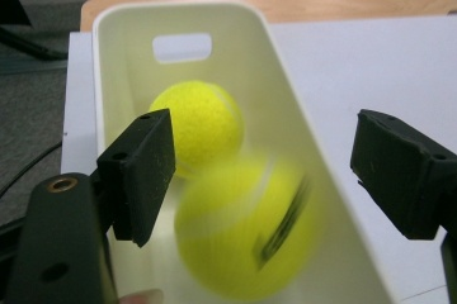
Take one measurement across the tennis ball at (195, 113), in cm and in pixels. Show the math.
True size ≈ 5.4 cm
Edge pixels: (182, 82), (215, 159)
Size in pixels = sqrt((215 - 182)^2 + (159 - 82)^2) = 84 px
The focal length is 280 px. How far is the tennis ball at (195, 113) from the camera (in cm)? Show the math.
Depth = focal length * true size / size in pixels = 280 * 5.4 / 84 = 18.0 cm
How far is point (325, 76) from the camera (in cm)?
29.3
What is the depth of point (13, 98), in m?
1.054
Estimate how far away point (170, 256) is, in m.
0.180
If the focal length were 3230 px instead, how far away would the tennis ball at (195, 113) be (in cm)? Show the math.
Depth = focal length * true size / size in pixels = 3230 * 5.4 / 84 = 207.6 cm
